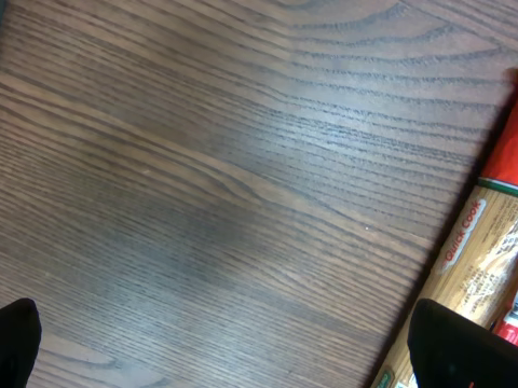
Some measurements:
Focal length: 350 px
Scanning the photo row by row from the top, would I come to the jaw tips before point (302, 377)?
yes
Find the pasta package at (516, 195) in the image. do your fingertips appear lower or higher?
lower
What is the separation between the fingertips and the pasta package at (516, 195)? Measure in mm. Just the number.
195
